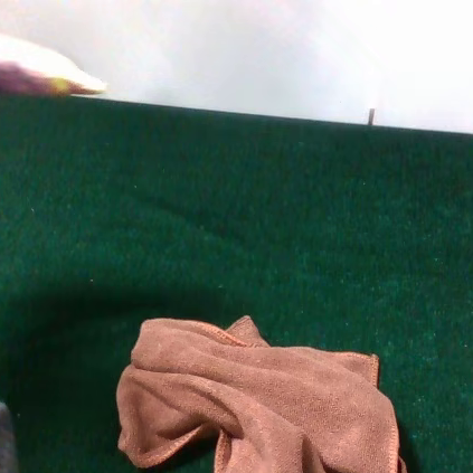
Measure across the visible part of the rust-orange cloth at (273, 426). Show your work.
Actual size ~ 17.4 cm
Opposite edges: (120, 426), (397, 426)
Apparent size = 397 - 120 = 277 px
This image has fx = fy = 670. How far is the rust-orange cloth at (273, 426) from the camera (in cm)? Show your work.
Depth = focal length * actual size / apparent size = 670 * 17.4 / 277 = 42.1 cm
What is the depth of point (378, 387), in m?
0.460
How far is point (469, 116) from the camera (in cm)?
65.6
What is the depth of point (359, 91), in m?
0.665
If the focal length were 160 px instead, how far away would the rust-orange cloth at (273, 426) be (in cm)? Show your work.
Depth = focal length * actual size / apparent size = 160 * 17.4 / 277 = 10.1 cm
